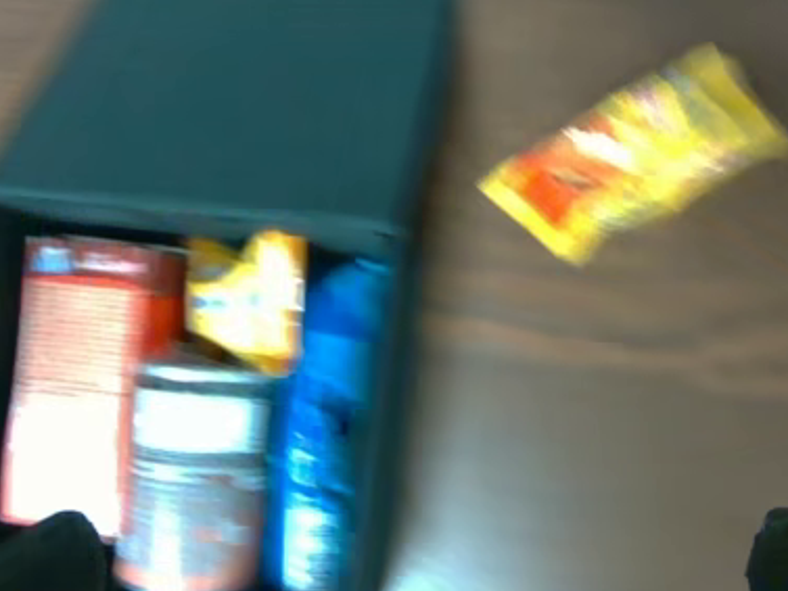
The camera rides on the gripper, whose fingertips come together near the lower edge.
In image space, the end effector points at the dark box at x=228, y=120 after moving up.
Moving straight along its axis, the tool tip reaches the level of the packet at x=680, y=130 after 24.9 cm.
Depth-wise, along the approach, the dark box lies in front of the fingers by 25.2 cm.
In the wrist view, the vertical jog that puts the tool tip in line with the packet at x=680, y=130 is 1.9 cm up.
